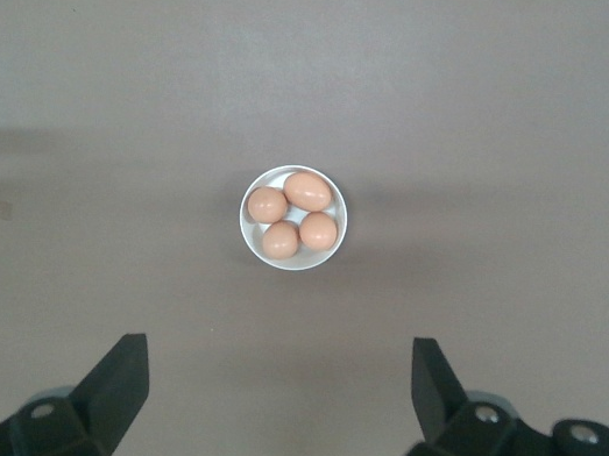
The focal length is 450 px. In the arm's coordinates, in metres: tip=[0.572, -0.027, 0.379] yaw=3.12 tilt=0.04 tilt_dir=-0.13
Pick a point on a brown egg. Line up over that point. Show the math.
Brown egg: at (317, 226)
Where the gripper would land: (312, 204)
Error right in the image ≈ 0.006 m
Error up in the image ≈ -0.025 m
Image right, in the arm's axes = (cos(yaw), sin(yaw)) = (cos(3.12), sin(3.12)) = (-1.000, 0.022)
Image up, in the arm's axes = (-sin(yaw), cos(yaw)) = (-0.022, -1.000)
Move = error right × image right + error up × image up = 0.006 × (-1.000, 0.022) + (-0.025) × (-0.022, -1.000) = (-0.005, 0.025) m
Target = tip + move = (0.572, -0.027) + (-0.005, 0.025) = (0.567, -0.002) m
Length of the move = √((-0.005)² + 0.025²) = 0.025 m
Lined up to begin with (within 0.02 m)? 0.025 ≥ 0.02, so no
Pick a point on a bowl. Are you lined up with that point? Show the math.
Bowl: at (306, 258)
Where the gripper would land: (312, 204)
Error right in the image ≈ -0.007 m
Error up in the image ≈ -0.064 m
Image right, in the arm's axes = (cos(yaw), sin(yaw)) = (cos(3.12), sin(3.12)) = (-1.000, 0.022)
Image up, in the arm's axes = (-sin(yaw), cos(yaw)) = (-0.022, -1.000)
Move = error right × image right + error up × image up = -0.007 × (-1.000, 0.022) + (-0.064) × (-0.022, -1.000) = (0.008, 0.064) m
Target = tip + move = (0.572, -0.027) + (0.008, 0.064) = (0.580, 0.037) m
Length of the move = √(0.008² + 0.064²) = 0.064 m
Lined up (within 0.02 m)? 0.064 ≥ 0.02, so no
